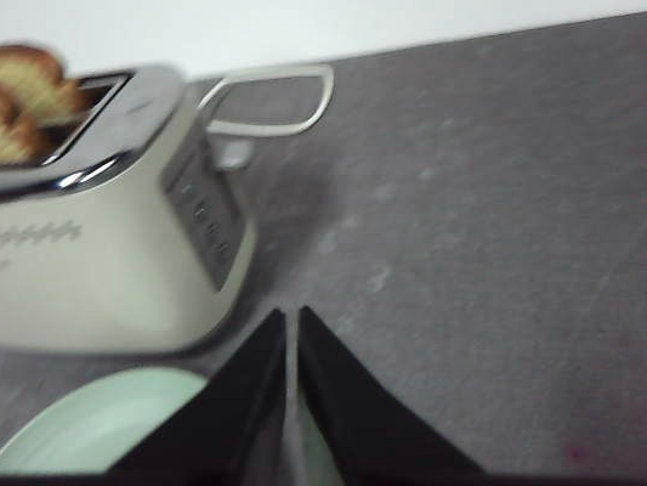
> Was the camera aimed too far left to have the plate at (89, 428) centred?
no
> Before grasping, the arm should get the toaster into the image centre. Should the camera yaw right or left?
left
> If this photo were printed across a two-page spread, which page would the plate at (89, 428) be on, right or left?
left
